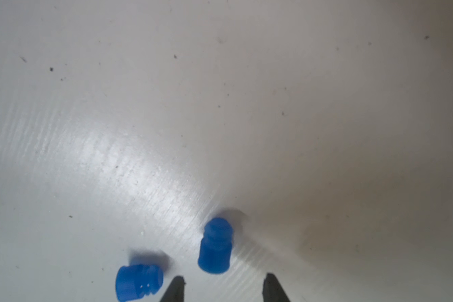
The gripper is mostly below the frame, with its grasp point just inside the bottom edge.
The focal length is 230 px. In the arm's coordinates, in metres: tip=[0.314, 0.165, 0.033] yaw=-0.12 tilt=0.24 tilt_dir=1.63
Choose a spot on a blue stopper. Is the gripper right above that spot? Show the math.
Blue stopper: at (216, 244)
Where the gripper would land: (220, 273)
Offset right in the image ≈ -0.002 m
Offset up in the image ≈ 0.012 m
Image right, in the arm's axes = (cos(yaw), sin(yaw)) = (cos(-0.12), sin(-0.12)) = (0.993, -0.120)
Image up, in the arm's axes = (-sin(yaw), cos(yaw)) = (0.120, 0.993)
Move = offset right * image right + offset up * image up = -0.002 * (0.993, -0.120) + 0.012 * (0.120, 0.993) = (-0.001, 0.012) m
Goal = tip + move = (0.314, 0.165) + (-0.001, 0.012) = (0.313, 0.177) m
Distance to move = sqrt((-0.001)^2 + 0.012^2) = 0.012 m
Lined up (within 0.02 m)? 0.012 < 0.02, so yes
